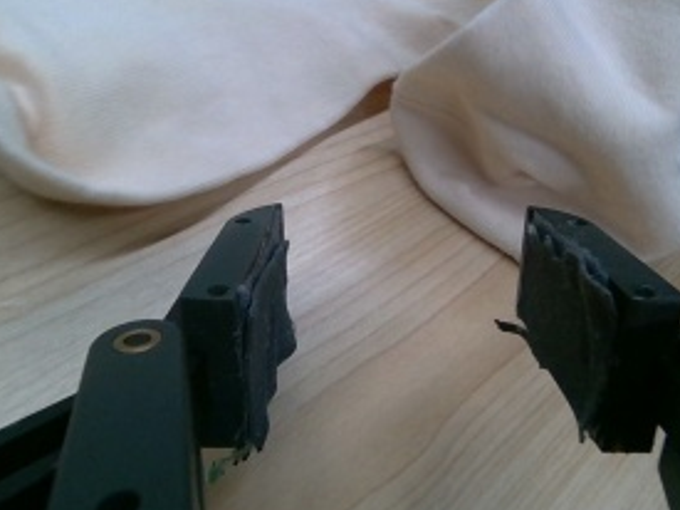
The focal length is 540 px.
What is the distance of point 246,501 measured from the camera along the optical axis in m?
0.100

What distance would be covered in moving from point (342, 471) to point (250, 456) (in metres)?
0.019

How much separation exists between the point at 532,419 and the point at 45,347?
0.348ft

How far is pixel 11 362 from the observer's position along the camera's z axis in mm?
99

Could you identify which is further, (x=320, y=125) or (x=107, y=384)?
(x=320, y=125)

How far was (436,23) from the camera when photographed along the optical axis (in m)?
0.182

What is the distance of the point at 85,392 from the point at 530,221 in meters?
0.076

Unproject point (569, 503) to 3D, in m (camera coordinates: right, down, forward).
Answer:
(0.051, 0.055, 0.119)

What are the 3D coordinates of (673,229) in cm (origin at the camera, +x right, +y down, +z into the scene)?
(7.5, -0.6, 11.9)

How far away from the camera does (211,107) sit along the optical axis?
0.445ft

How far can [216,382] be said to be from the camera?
0.075 m

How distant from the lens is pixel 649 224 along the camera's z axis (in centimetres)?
11.9

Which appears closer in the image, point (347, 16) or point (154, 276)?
point (154, 276)

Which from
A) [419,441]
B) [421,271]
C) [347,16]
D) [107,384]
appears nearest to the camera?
[107,384]

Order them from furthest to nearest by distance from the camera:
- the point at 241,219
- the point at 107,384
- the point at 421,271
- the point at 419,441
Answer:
1. the point at 421,271
2. the point at 419,441
3. the point at 241,219
4. the point at 107,384

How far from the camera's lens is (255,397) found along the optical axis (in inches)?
3.20

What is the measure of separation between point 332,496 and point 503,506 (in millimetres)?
38

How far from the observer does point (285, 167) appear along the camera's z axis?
140 mm

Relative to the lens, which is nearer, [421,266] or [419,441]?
[419,441]

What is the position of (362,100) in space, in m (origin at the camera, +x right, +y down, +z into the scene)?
(0.007, -0.046, 0.160)

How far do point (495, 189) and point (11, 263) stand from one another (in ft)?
0.386

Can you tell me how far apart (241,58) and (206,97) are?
0.062 ft

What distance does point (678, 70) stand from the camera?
0.402 feet
